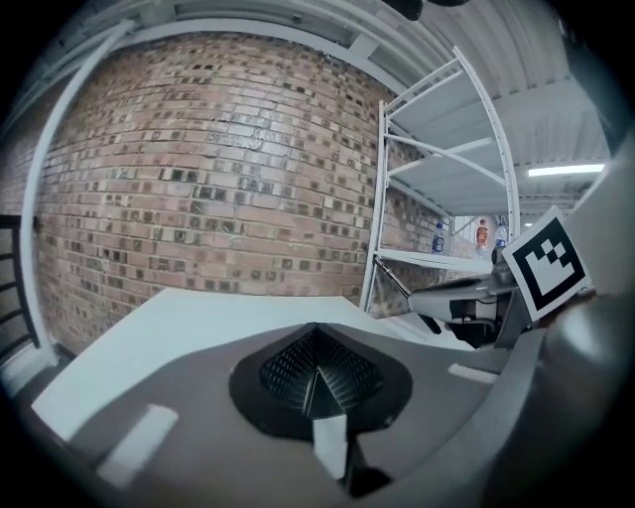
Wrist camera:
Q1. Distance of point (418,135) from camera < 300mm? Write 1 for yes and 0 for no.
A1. 0

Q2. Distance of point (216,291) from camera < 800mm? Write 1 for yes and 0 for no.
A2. 1

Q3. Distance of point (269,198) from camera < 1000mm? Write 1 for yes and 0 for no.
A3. 1

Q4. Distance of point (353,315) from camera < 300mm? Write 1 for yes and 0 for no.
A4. 0

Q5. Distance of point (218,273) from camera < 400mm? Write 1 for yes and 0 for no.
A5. 0

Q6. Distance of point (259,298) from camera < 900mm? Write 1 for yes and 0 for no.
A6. 1

